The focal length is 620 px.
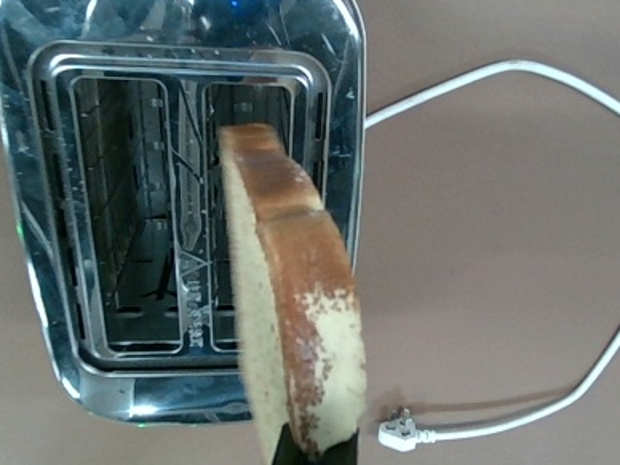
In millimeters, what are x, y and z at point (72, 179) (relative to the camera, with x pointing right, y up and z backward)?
(-101, 23, -275)

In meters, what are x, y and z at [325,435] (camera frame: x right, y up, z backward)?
(0.004, -0.046, -0.141)

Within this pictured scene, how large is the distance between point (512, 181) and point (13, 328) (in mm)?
420

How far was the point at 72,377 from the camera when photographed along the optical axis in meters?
0.326

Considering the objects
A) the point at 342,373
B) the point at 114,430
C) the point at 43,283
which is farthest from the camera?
the point at 114,430

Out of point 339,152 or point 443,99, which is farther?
point 443,99

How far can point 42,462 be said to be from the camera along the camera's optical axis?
0.590 metres

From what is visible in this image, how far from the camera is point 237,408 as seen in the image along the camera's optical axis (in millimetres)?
335

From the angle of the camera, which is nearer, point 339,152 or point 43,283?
point 339,152

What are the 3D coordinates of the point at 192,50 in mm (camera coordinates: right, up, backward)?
(-46, 72, -250)

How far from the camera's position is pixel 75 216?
0.932 ft

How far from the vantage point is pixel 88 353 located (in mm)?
322

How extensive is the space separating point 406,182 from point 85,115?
0.270 m

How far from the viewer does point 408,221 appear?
497mm

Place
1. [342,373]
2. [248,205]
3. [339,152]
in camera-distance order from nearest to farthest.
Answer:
[342,373] → [248,205] → [339,152]

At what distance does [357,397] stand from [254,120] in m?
0.171

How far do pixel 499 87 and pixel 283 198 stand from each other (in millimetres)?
336

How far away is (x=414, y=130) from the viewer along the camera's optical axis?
461 mm

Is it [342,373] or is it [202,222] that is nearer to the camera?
[342,373]

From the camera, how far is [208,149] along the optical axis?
0.894ft

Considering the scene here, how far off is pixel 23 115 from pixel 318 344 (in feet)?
0.607

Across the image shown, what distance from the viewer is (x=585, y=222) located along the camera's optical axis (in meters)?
0.509

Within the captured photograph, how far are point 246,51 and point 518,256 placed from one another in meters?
0.350
